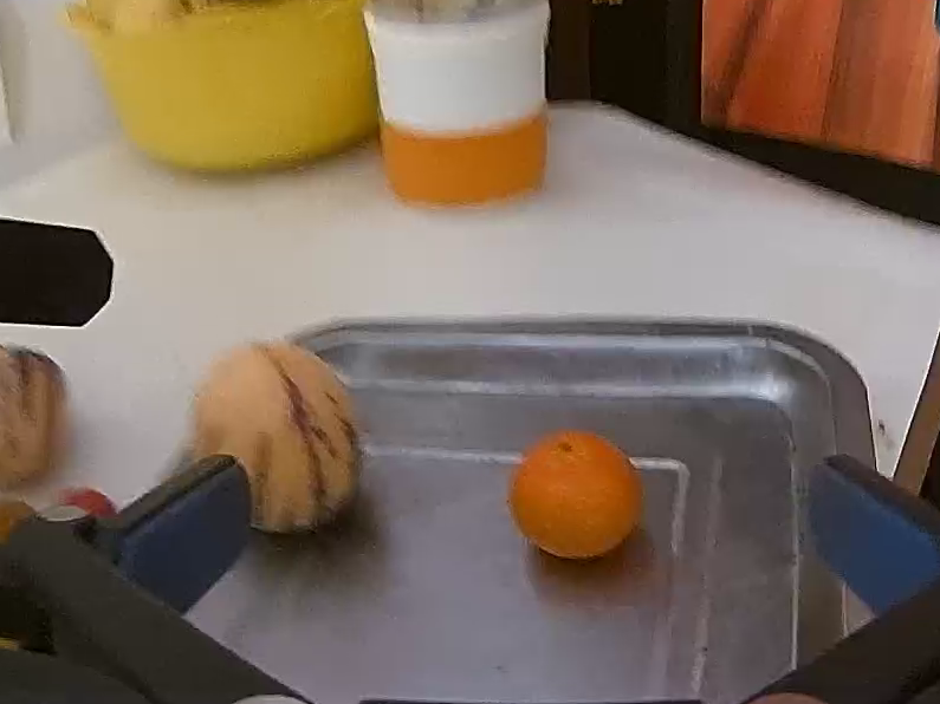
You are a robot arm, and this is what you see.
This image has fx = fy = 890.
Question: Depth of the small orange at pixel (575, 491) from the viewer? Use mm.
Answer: approximately 210 millimeters

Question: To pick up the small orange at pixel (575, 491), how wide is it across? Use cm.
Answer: approximately 3 centimeters

